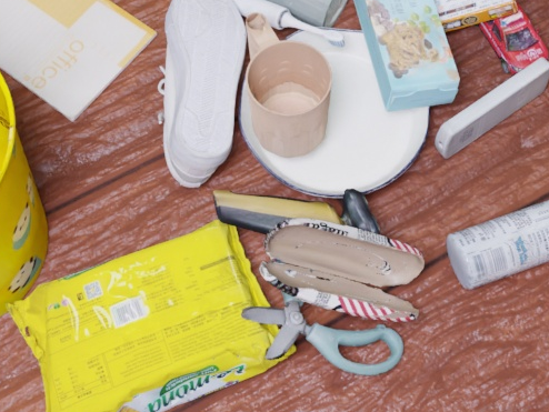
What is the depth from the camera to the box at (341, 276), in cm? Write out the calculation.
Edge pixels: (259, 271), (418, 309)
Physical size across the line of sight ≈ 15.4 cm
Apparent size = √((418 - 259)² + (309 - 271)²) = 163 px
Focal length ≈ 1020 px
Depth = focal length × physical size / apparent size = 1020 × 15.4 / 163 = 96.4 cm
